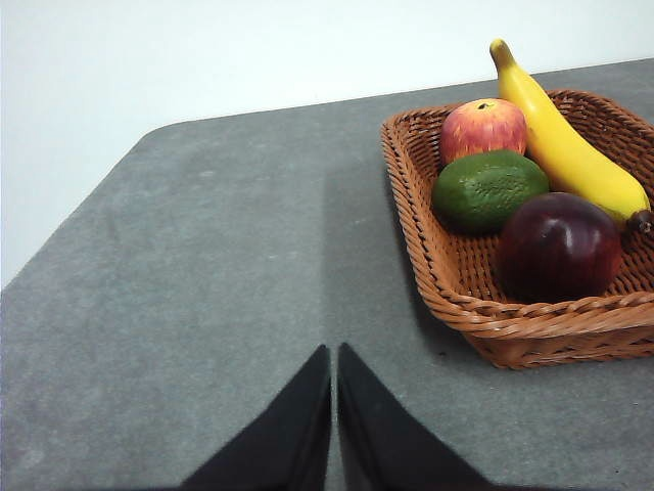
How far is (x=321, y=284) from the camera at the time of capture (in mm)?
334

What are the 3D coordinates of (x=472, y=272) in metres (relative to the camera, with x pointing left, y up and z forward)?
(-0.091, -0.018, 0.307)

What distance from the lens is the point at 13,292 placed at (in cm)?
37.1

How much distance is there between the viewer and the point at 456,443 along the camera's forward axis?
220 mm

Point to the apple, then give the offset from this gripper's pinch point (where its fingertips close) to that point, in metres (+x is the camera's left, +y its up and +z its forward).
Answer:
[484,128], offset (-0.114, 0.120, 0.234)

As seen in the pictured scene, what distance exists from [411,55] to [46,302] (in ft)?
1.825

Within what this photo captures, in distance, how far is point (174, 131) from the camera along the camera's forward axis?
69.6 centimetres

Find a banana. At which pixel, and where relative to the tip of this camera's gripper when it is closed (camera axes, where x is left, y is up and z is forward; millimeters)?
(566, 143), offset (-174, 107, 230)

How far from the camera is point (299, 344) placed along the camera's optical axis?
28.7cm

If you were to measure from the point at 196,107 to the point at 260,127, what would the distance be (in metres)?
0.114

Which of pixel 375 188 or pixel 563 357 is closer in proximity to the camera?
pixel 563 357

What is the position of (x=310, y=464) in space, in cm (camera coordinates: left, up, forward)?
(0.5, -4.1, 8.8)

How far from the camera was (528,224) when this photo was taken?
0.254 metres

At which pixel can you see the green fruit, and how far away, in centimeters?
(488, 189), 31.3 centimeters

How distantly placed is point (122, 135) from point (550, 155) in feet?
2.005

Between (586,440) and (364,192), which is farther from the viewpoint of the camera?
(364,192)

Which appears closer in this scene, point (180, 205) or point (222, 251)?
point (222, 251)

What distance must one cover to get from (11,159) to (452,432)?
30.47 inches

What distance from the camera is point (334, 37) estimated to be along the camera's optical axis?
654mm

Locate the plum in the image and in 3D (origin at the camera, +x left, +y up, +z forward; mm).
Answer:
(560, 246), at (-116, 0, 240)

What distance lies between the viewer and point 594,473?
202 mm
